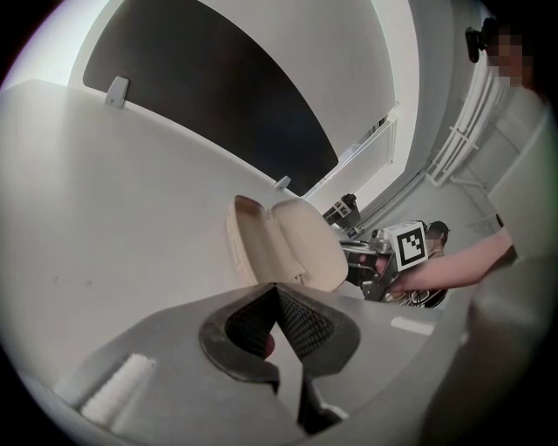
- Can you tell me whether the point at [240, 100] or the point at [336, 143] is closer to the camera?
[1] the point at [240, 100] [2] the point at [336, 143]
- 1
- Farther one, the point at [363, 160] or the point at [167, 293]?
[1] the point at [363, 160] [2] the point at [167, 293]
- 1
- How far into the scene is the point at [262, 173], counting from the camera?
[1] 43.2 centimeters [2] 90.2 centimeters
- 1
